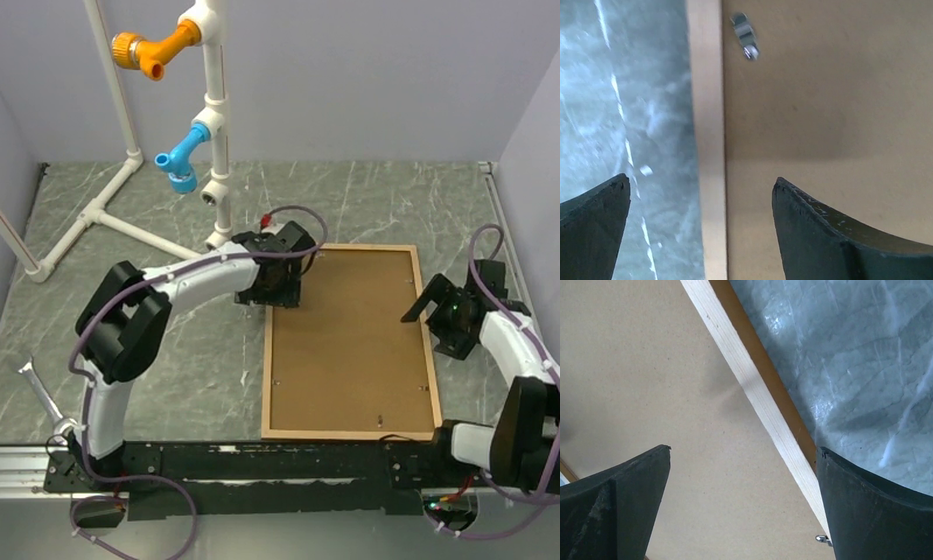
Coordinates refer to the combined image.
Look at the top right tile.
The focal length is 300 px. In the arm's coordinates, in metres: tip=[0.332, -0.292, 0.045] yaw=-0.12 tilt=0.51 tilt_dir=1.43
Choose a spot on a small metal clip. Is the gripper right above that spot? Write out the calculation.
Small metal clip: at (744, 35)
Spot straight below the gripper: (701, 162)
Error right in the picture ~ 0.021 m
Error up in the picture ~ 0.069 m
Picture right, in the arm's axes = (cos(yaw), sin(yaw)) = (cos(-0.12), sin(-0.12)) = (0.993, -0.120)
Picture up, in the arm's axes = (-sin(yaw), cos(yaw)) = (0.120, 0.993)
Move = error right * picture right + error up * picture up = 0.021 * (0.993, -0.120) + 0.069 * (0.120, 0.993) = (0.029, 0.066) m
Target = tip + move = (0.332, -0.292) + (0.029, 0.066) = (0.361, -0.226) m
Length of the move = sqrt(0.029**2 + 0.066**2) = 0.072 m
Lined up (within 0.02 m)? 0.072 >= 0.02, so no
